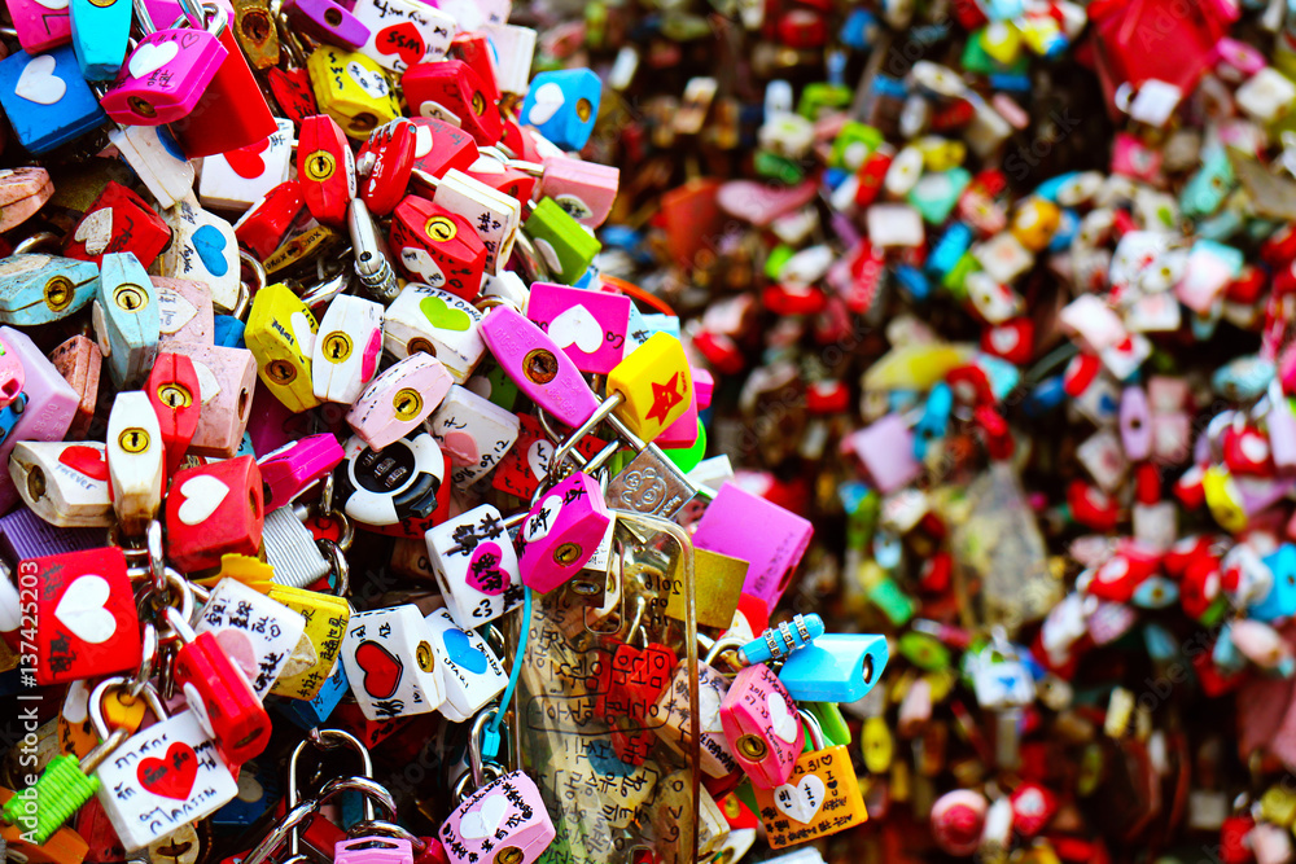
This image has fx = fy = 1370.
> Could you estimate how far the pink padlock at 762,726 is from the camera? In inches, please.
Close to 15.0 in.
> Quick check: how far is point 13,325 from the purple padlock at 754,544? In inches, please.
approx 9.0 in
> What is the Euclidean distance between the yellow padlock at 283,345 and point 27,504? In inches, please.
Somewhere around 3.0 in.
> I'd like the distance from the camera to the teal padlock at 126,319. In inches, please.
Close to 13.9 in.
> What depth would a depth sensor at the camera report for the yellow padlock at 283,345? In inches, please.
Depth: 14.6 in.
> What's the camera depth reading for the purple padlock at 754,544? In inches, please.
17.6 in or so.
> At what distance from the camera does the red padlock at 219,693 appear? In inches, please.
Depth: 12.8 in.
